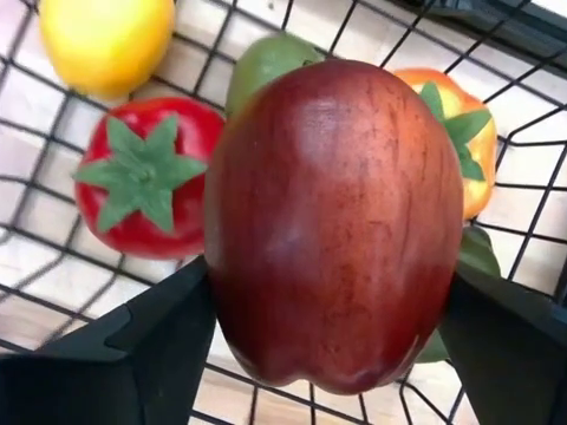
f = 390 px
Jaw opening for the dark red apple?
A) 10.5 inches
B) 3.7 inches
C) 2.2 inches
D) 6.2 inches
C)
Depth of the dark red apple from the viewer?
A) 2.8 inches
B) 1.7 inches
A)
